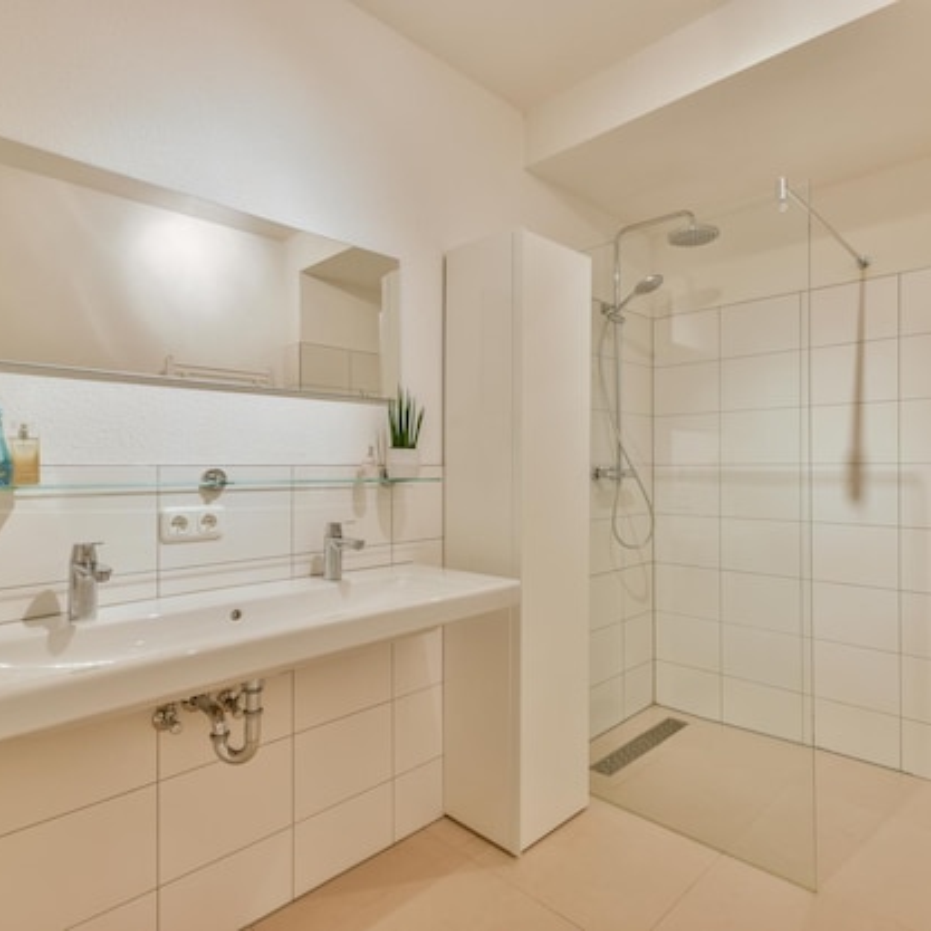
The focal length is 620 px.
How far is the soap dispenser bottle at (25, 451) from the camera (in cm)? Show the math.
Edges: (23, 423), (28, 486)
Real size ≈ 12.5 cm
Size in the image = √((28 − 23)² + (486 − 423)²) = 63 px
Depth = focal length × real size / size in the image = 620 × 12.5 / 63 = 123.0 cm
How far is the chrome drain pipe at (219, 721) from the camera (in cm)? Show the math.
Edges: (152, 723), (262, 695)
Real size ≈ 25.9 cm
Size in the image = √((262 − 152)² + (723 − 695)²) = 114 px
Depth = focal length × real size / size in the image = 620 × 25.9 / 114 = 140.9 cm
